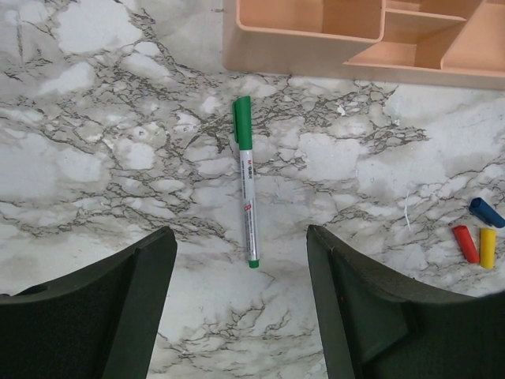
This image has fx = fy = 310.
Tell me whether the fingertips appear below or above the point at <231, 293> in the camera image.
Above.

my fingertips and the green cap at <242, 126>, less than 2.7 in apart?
No.

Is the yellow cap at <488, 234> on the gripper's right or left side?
Right.

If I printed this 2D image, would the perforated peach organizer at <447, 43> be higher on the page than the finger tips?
Yes.

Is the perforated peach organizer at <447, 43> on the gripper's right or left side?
Right.

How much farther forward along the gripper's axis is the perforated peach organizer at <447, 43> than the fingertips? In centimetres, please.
Roughly 14.6 cm.

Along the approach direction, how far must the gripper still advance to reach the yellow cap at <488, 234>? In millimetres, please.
Roughly 79 mm.

